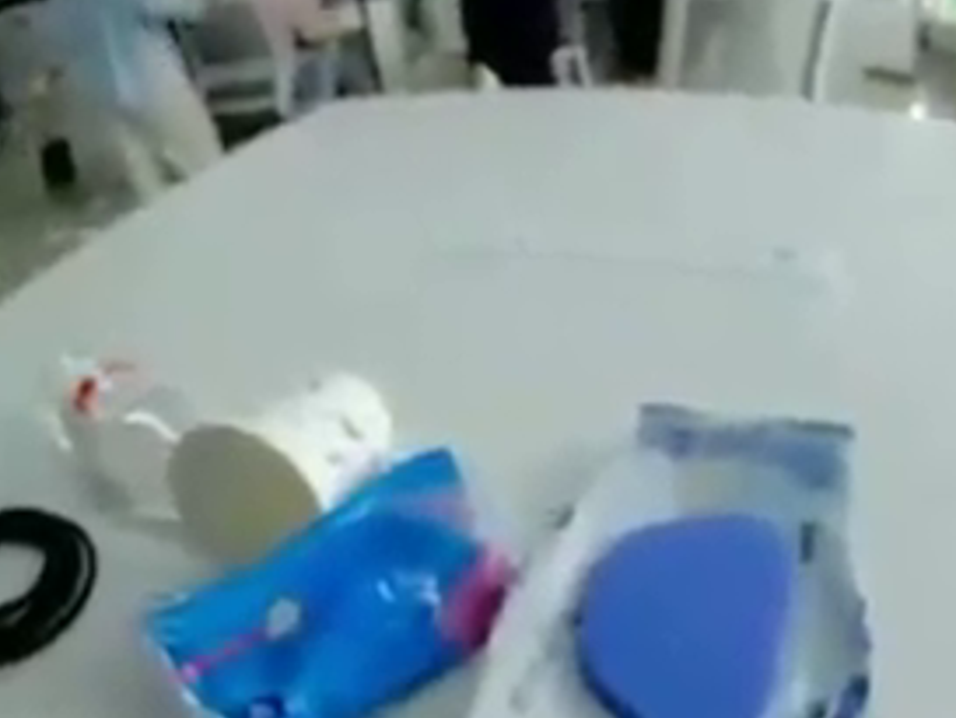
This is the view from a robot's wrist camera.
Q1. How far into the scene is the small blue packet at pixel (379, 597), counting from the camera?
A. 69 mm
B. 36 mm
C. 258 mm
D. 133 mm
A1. C

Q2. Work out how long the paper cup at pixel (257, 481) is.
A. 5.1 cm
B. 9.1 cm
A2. B

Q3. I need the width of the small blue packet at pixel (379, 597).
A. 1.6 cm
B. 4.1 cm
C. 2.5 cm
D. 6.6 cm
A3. D

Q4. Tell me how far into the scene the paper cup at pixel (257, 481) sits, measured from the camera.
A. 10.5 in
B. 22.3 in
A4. A

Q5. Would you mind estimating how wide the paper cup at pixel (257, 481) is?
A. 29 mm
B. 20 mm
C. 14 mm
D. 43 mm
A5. D

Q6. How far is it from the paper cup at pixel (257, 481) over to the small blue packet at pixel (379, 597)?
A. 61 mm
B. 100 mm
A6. A

